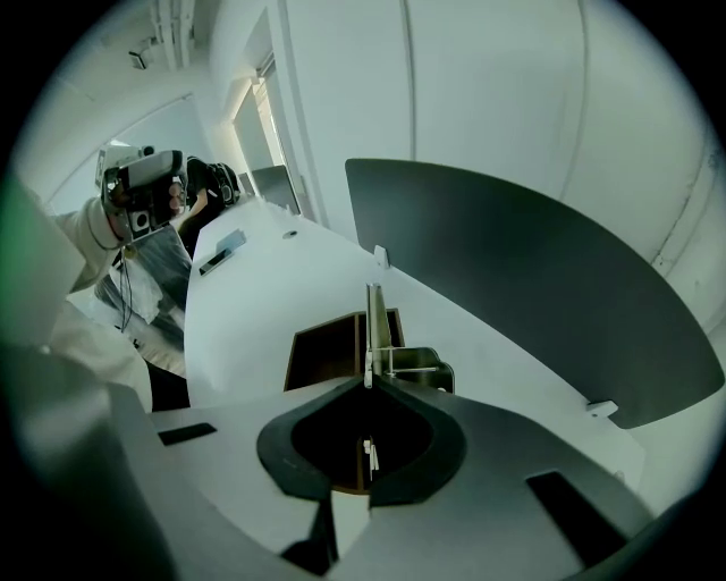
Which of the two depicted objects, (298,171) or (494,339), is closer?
(494,339)

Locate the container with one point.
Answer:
(323, 353)

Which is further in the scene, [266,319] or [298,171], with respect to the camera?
[298,171]

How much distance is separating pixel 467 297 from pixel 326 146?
642 millimetres

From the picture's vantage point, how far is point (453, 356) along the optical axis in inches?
10.81

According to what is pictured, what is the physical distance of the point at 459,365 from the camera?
262mm

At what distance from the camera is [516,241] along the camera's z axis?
17.5cm

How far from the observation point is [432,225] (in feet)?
0.89

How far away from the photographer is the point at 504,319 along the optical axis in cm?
25.6

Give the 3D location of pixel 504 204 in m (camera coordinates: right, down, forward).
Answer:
(0.174, -0.107, 0.162)

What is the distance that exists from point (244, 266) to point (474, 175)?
0.70 metres

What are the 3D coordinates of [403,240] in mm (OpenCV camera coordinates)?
(85, -110, 350)

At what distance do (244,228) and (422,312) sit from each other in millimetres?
999

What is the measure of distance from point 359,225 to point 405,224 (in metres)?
0.16

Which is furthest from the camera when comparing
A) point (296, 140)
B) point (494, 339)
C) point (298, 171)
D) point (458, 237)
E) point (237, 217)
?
point (237, 217)

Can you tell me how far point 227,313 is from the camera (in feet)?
1.36

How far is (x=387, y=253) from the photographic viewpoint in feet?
1.38

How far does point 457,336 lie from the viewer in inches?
11.70
